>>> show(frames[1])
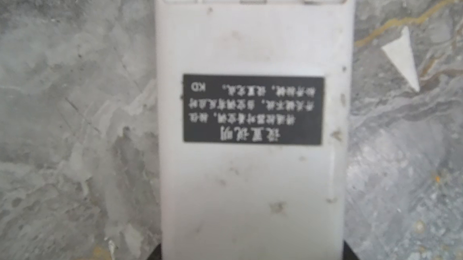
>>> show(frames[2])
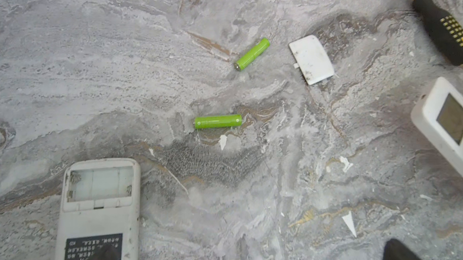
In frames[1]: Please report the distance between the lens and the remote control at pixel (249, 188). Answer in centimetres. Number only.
7.2
